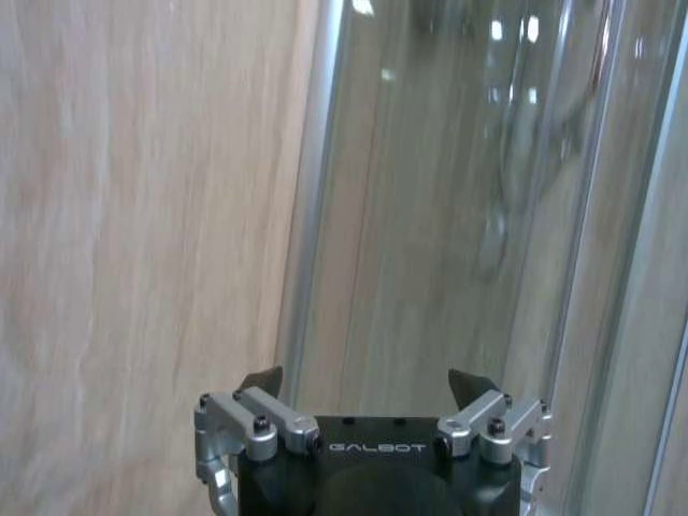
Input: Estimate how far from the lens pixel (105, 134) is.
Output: 11 in.
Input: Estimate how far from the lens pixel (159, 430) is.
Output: 15 in.
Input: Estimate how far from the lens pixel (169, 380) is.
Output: 15 in.
